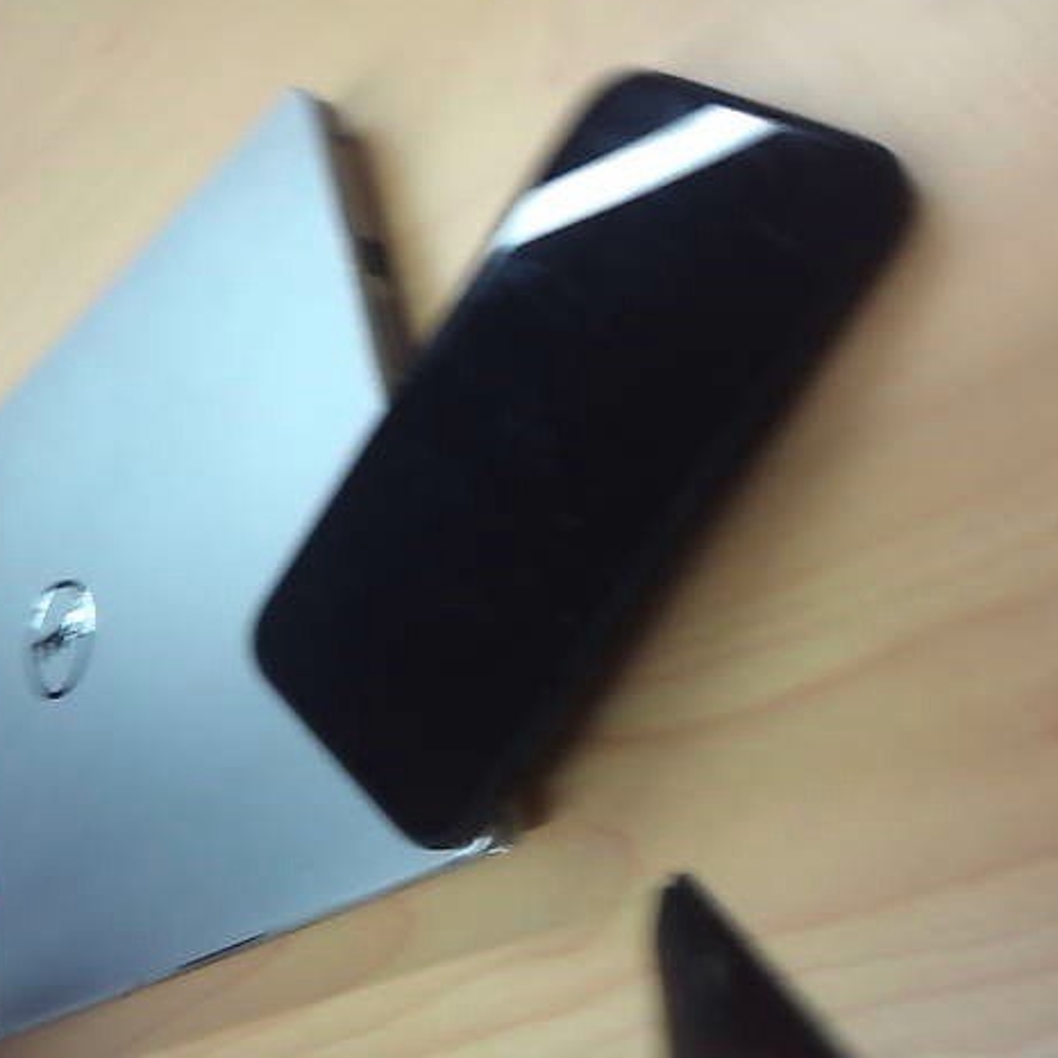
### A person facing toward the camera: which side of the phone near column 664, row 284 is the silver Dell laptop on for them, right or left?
right

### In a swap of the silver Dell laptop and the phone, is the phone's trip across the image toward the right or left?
left

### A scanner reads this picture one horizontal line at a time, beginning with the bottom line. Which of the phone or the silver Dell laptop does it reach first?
the silver Dell laptop

